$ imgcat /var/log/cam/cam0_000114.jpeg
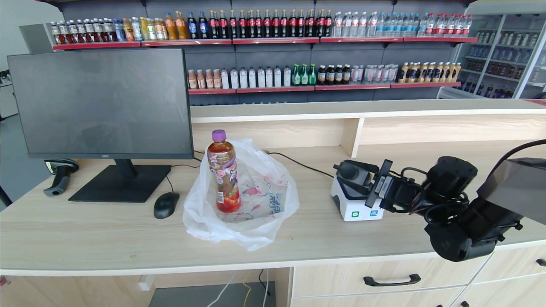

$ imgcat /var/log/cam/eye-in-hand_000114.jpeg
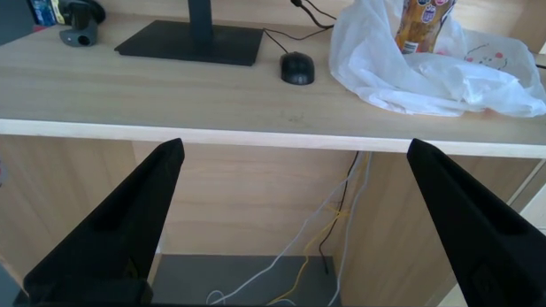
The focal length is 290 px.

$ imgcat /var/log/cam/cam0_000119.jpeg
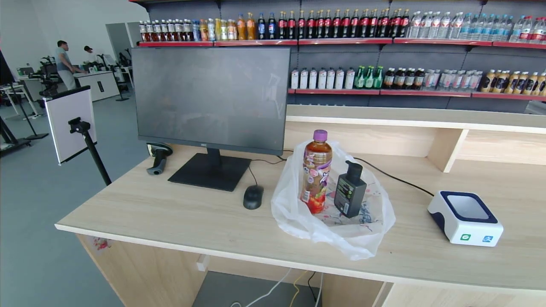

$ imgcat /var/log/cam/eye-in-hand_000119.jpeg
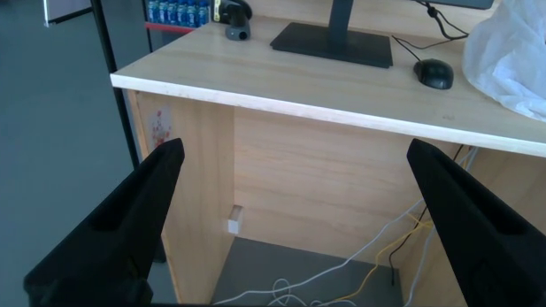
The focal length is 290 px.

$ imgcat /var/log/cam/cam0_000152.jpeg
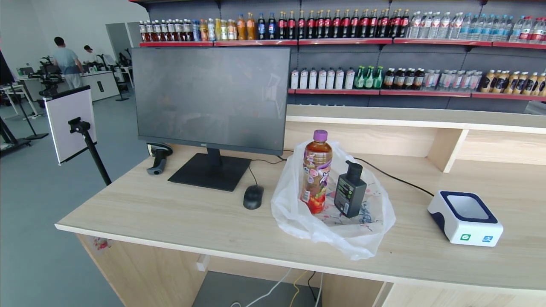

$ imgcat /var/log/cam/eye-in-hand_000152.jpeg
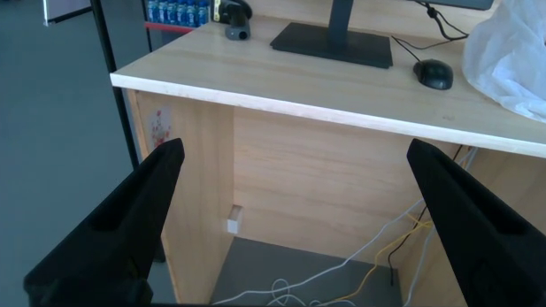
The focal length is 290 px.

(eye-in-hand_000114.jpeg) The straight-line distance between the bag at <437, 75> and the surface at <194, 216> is 91 centimeters.
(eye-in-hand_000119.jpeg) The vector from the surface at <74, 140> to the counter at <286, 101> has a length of 187 centimeters.
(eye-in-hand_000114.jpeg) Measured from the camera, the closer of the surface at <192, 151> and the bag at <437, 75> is the bag at <437, 75>.
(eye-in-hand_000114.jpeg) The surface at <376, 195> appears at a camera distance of 80 centimeters.
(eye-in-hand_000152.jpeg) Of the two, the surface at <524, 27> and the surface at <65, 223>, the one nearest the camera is the surface at <524, 27>.
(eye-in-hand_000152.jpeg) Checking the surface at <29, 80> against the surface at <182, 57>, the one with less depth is the surface at <182, 57>.
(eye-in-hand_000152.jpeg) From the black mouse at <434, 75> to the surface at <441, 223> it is 42 centimeters.
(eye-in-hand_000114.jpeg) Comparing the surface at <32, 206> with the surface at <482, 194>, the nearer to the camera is the surface at <482, 194>.
